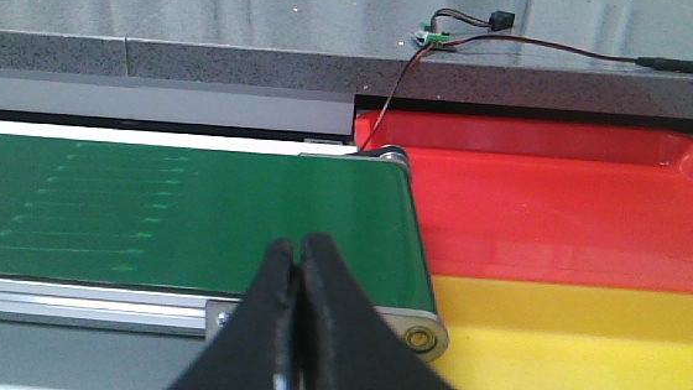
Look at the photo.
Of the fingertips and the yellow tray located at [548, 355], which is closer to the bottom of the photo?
the yellow tray located at [548, 355]
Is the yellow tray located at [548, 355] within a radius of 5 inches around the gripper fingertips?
nope
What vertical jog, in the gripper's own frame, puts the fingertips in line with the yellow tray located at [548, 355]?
7.3 inches down
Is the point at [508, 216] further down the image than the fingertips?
nope
